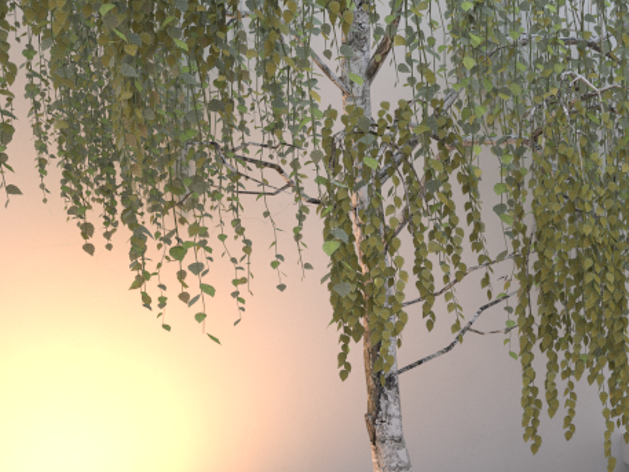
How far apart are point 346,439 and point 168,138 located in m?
1.01

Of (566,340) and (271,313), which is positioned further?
(271,313)

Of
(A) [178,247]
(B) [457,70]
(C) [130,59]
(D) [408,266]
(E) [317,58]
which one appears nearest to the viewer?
(C) [130,59]

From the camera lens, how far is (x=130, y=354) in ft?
12.3

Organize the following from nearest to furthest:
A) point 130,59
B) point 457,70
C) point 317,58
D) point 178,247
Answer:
point 130,59 → point 457,70 → point 317,58 → point 178,247

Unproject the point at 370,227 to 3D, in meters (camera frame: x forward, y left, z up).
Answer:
(2.37, -0.10, 0.02)

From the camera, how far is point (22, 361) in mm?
3730

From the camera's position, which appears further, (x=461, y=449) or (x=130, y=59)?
(x=461, y=449)

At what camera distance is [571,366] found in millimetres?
3881

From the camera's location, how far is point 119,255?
376 cm

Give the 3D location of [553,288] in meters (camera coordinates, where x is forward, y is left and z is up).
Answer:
(2.43, -0.46, -0.10)

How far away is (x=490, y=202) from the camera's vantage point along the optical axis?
3857 millimetres

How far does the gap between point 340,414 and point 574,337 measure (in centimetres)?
153

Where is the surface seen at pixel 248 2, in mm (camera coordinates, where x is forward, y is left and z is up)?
(2329, 110, 408)

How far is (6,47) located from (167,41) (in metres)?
0.44

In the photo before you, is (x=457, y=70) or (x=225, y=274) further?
(x=225, y=274)

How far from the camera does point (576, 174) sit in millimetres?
2363

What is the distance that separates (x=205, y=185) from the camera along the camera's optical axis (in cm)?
253

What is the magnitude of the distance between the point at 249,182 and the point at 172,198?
1.01 feet

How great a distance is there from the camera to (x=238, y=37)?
2.52m

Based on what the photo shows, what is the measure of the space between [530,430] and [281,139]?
84 centimetres

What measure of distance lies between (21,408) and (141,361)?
315mm

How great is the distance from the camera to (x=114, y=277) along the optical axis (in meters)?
3.75
